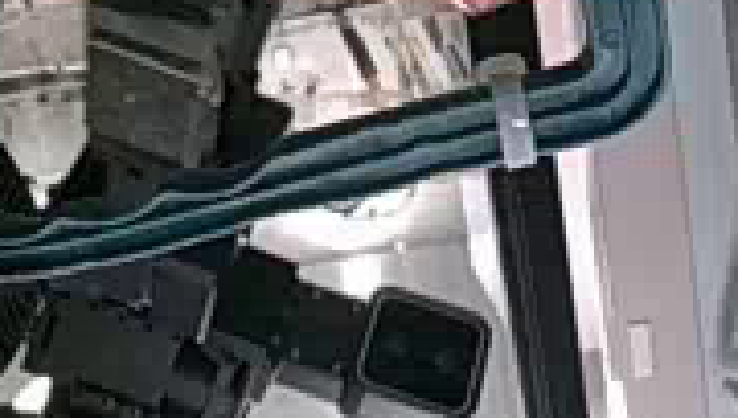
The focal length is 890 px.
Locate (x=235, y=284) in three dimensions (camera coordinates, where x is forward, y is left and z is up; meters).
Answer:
(0.329, 0.050, -0.029)

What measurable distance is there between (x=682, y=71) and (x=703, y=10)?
0.035m

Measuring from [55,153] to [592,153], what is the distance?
0.355 m

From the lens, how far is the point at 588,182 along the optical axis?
1.776 feet

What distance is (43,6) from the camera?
1.958 ft

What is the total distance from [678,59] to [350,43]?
20.3cm

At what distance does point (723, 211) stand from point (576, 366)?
0.127 m

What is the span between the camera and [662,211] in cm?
53.2

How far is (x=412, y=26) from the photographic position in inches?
23.12

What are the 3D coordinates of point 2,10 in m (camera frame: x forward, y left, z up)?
(0.597, 0.250, 0.135)

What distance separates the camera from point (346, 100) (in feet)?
1.949

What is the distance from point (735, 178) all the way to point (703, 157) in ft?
0.074

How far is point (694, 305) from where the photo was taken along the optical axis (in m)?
0.539

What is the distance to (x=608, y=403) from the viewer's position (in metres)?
0.562

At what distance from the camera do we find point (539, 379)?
1.831ft

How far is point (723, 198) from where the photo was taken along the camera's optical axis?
0.530m

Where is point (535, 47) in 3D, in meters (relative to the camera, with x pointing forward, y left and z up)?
(0.536, -0.096, 0.095)
